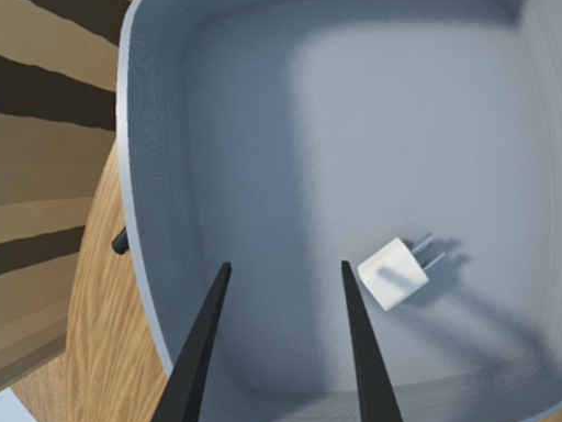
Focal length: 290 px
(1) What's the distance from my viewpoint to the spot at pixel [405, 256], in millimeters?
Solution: 137 millimeters.
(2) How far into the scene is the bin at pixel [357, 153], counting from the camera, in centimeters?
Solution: 16.3 centimeters.
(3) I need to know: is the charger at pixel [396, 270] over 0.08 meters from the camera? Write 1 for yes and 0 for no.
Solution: 1
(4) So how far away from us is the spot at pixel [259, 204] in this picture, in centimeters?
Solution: 17.8 centimeters.
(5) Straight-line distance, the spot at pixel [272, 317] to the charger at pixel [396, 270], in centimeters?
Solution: 9.0 centimeters.
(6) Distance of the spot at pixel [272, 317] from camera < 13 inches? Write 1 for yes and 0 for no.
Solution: 1
